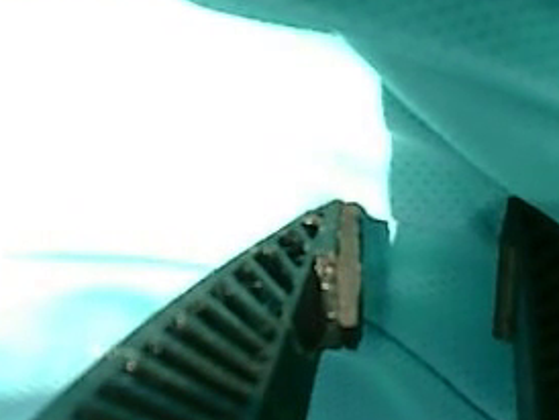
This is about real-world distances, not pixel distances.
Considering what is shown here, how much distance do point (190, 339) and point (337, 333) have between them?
2.7 centimetres

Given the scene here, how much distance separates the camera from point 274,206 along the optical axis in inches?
5.42

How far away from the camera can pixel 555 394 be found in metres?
0.094

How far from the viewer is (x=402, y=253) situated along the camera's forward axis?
13.6 cm

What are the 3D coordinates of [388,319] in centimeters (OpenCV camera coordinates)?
(1.6, 1.6, 14.2)

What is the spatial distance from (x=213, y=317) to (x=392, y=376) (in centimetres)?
4.5

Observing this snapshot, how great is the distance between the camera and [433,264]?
0.135 metres

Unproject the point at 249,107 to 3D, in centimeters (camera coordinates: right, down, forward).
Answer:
(-0.4, -1.5, 13.2)

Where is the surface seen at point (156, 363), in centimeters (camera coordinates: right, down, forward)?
(-1.3, 1.6, 10.4)

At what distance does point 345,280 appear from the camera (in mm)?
126

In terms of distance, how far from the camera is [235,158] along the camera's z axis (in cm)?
13.6

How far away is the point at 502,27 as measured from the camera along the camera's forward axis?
0.107m

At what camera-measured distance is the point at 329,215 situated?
13.0 cm

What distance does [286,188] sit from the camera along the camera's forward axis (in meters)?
0.135
